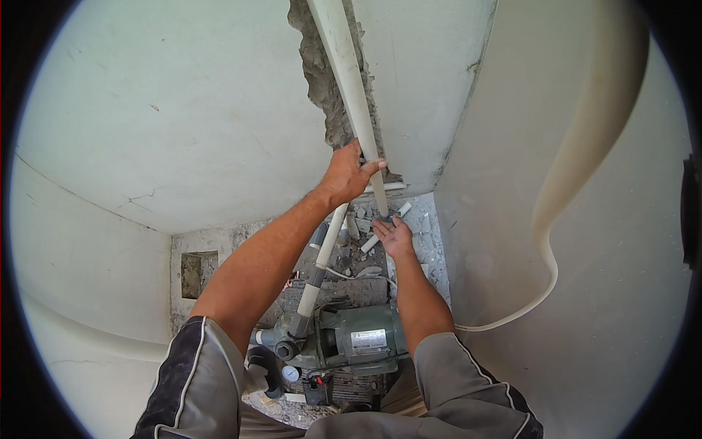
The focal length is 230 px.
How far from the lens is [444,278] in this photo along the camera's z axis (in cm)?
67.3

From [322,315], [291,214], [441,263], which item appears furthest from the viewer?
[441,263]

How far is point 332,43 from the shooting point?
0.18 meters

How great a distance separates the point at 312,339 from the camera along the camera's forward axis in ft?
1.46

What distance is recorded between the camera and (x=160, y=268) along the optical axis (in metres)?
0.82

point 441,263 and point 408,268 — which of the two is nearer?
point 408,268

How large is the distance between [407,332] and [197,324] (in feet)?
1.16

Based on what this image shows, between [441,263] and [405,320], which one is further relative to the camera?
[441,263]

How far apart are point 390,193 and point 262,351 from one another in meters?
0.74

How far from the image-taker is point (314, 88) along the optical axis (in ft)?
1.11

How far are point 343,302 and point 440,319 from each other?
339 mm

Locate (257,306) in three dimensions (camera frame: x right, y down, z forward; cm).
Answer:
(-12.0, 11.7, 24.1)

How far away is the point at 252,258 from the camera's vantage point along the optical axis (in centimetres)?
25.8

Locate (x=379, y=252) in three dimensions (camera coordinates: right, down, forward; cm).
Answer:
(8.3, 13.8, 75.6)

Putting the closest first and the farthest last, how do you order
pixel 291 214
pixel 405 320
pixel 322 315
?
1. pixel 291 214
2. pixel 405 320
3. pixel 322 315

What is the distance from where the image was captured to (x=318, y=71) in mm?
311

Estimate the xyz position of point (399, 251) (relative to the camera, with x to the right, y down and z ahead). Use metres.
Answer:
(0.114, 0.102, 0.567)

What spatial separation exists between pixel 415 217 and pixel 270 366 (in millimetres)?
758

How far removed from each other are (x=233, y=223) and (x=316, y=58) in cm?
79.6

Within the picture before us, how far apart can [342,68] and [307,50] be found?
102 mm

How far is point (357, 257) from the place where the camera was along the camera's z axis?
76.6 cm

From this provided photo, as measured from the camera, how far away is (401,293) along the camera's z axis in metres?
0.46
